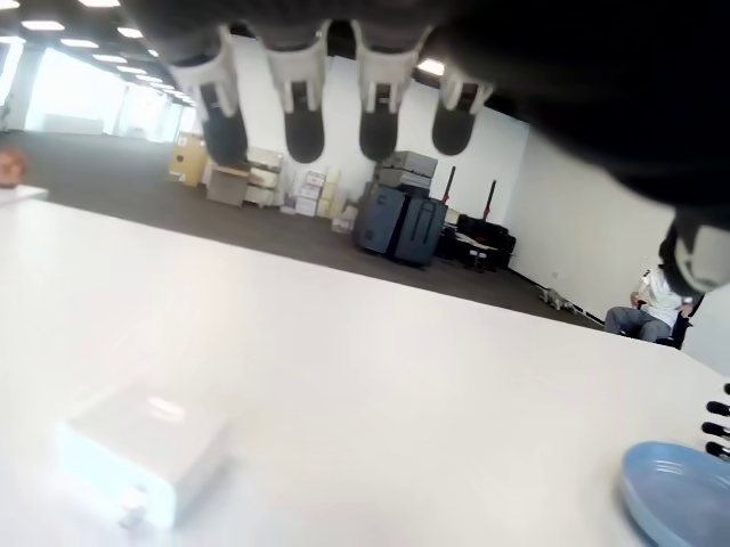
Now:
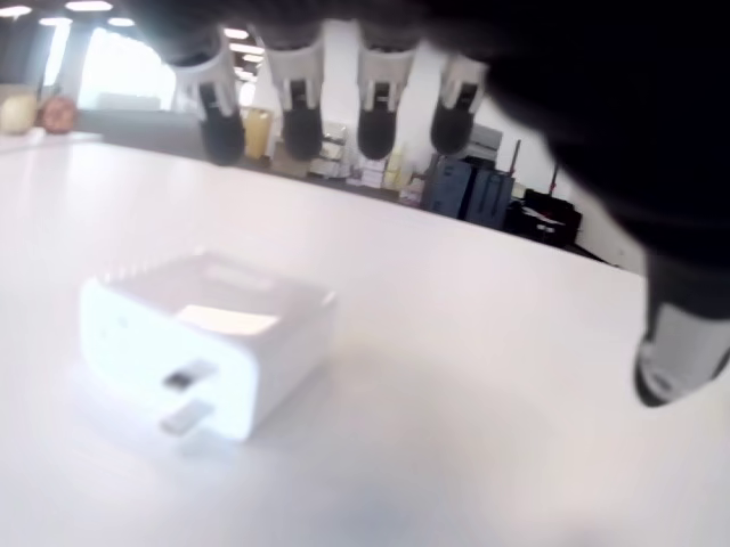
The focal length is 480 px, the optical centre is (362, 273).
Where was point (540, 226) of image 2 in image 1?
[472, 251]
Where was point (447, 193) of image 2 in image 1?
[379, 222]
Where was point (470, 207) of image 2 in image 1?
[402, 236]
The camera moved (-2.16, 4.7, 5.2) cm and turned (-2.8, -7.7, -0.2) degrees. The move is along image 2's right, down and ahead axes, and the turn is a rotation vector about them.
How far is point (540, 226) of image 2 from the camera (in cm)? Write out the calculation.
In image 1: (472, 251)
Lens distortion: too large to triangulate
Depth by eye ≈ 563.7 cm
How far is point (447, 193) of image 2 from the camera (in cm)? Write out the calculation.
In image 1: (379, 222)
Lens distortion: small
With the camera's turn undone = (379, 222) rotated by (2.8, 7.7, 0.2) degrees = (445, 197)
Disparity in y = 197 - 193 = 4 px, too small to triangulate
Depth by eye ≈ 498.3 cm
